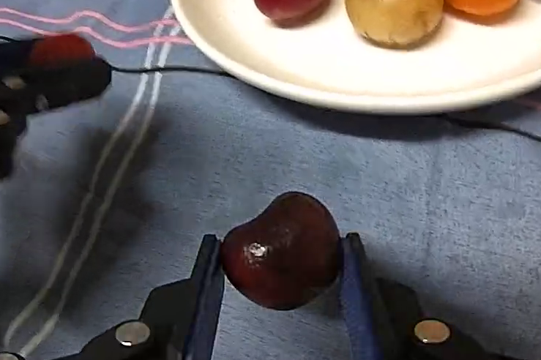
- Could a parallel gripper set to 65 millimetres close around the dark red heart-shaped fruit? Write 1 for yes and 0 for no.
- 1
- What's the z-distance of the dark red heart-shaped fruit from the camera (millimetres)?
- 113 millimetres
